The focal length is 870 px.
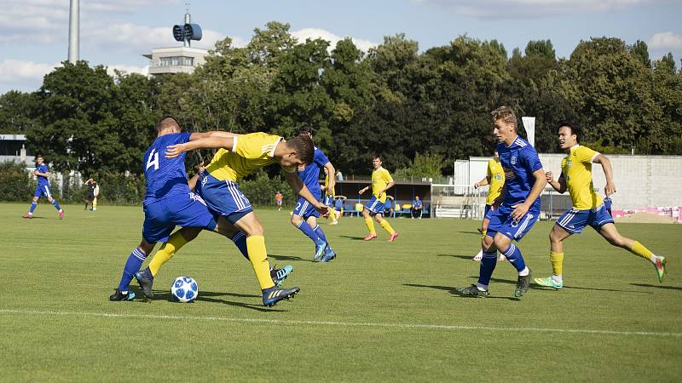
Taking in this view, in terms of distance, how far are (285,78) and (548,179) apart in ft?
208

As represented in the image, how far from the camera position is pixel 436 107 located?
76.8 metres

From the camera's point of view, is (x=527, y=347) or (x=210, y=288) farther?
(x=210, y=288)

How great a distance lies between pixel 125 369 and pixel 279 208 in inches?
2054

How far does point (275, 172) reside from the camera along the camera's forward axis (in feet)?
238

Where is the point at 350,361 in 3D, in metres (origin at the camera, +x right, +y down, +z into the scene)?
(0.08, 1.30, 6.69)

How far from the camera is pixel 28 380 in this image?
5.94 m

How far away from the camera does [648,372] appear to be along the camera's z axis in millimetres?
6402

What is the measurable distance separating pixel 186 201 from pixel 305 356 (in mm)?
3338

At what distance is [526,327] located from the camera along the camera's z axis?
842 cm

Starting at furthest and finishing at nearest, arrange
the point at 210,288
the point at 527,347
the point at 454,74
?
the point at 454,74 > the point at 210,288 > the point at 527,347

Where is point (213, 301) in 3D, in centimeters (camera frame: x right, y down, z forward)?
(-147, 127, 1008)

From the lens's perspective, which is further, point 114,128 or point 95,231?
point 114,128

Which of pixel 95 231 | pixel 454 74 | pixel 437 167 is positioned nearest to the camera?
pixel 95 231

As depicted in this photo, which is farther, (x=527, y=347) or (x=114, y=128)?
(x=114, y=128)

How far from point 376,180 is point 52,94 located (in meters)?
51.2

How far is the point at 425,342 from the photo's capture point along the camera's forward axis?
7500mm

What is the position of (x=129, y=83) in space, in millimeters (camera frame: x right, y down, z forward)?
(-17233, -8773, 71062)

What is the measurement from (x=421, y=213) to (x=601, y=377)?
144ft

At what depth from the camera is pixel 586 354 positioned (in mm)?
7047

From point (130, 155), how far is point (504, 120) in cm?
6211

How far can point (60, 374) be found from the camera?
6137mm

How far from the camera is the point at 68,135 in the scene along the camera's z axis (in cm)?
6856
